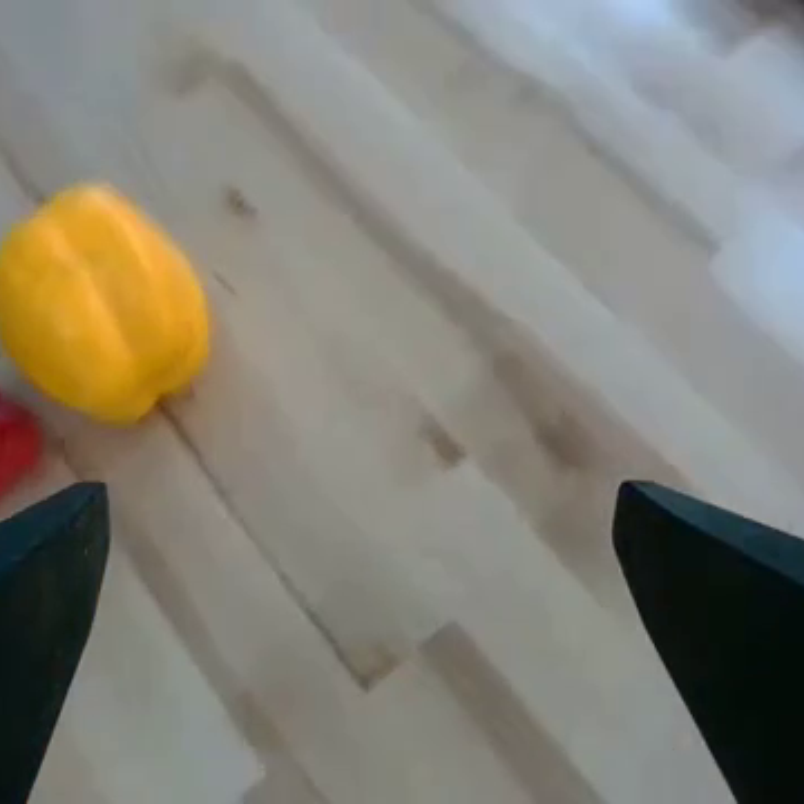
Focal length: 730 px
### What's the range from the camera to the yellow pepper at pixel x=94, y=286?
Roughly 0.250 metres

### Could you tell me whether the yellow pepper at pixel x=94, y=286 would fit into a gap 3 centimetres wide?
No

